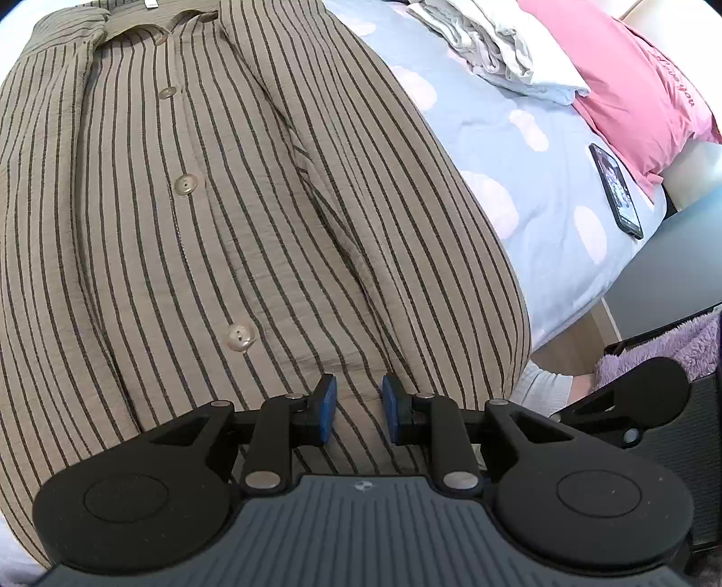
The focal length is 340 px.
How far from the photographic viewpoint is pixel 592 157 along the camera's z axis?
1.297 ft

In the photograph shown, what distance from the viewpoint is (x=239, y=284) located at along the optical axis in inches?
6.46

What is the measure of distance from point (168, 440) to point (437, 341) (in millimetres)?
150

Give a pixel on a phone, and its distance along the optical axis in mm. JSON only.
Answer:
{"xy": [616, 190], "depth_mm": 378}

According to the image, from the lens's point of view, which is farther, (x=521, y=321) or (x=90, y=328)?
(x=521, y=321)

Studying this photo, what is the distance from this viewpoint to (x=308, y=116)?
7.97 inches

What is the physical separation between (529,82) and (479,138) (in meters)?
0.15

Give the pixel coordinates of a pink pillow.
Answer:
(641,86)

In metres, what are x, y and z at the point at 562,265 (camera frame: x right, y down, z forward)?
(0.185, -0.034, 0.275)

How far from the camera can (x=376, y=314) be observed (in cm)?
18.0

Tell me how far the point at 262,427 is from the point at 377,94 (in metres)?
0.26

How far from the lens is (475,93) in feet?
1.07

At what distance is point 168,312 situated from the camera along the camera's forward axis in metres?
0.15

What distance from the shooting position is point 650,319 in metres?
0.90

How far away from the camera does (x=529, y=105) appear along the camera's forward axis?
14.56 inches

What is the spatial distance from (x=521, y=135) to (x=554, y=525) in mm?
394

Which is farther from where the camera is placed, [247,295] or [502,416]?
[247,295]

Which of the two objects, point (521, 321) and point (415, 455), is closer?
point (415, 455)

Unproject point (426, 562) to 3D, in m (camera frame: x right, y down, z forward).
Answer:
(0.009, 0.040, 0.039)
